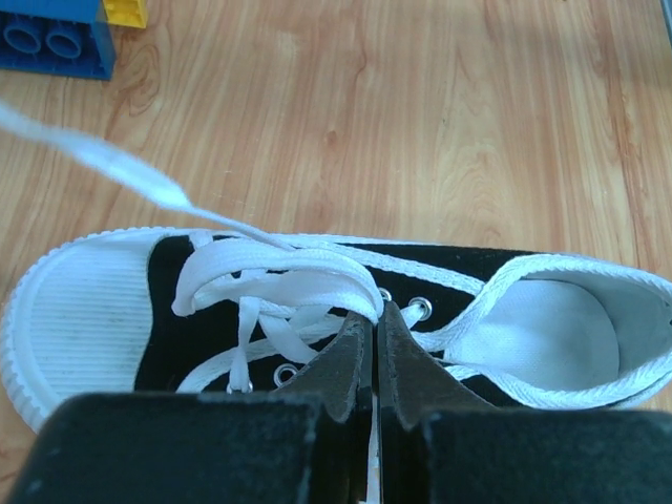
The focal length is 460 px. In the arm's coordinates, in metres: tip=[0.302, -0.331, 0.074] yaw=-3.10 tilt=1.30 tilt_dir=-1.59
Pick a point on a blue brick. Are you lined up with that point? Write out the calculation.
Blue brick: at (30, 36)
Where the gripper would land if lowered vertically: (346, 349)
Offset right in the image ≈ -0.154 m
Offset up in the image ≈ 0.129 m
Image right, in the arm's axes = (cos(yaw), sin(yaw)) = (cos(-3.10), sin(-3.10)) = (-0.999, -0.042)
Image up, in the arm's axes = (-sin(yaw), cos(yaw)) = (0.042, -0.999)
Move = offset right · image right + offset up · image up = -0.154 · (-0.999, -0.042) + 0.129 · (0.042, -0.999) = (0.159, -0.122) m
Target = tip + move = (0.302, -0.331) + (0.159, -0.122) = (0.461, -0.453) m
Distance to move = √(0.159² + (-0.122)²) = 0.200 m
Lined up (within 0.02 m)? 0.200 ≥ 0.02, so no
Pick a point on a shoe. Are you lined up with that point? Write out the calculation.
Shoe: at (154, 309)
Where the gripper would land if lowered vertically: (346, 349)
Offset right in the image ≈ -0.072 m
Offset up in the image ≈ 0.000 m
Image right, in the arm's axes = (cos(yaw), sin(yaw)) = (cos(-3.10), sin(-3.10)) = (-0.999, -0.042)
Image up, in the arm's axes = (-sin(yaw), cos(yaw)) = (0.042, -0.999)
Move = offset right · image right + offset up · image up = -0.072 · (-0.999, -0.042) + 0.000 · (0.042, -0.999) = (0.072, 0.003) m
Target = tip + move = (0.302, -0.331) + (0.072, 0.003) = (0.374, -0.328) m
Distance to move = √(0.072² + 0.003²) = 0.072 m
Lined up (within 0.02 m)? 0.072 ≥ 0.02, so no
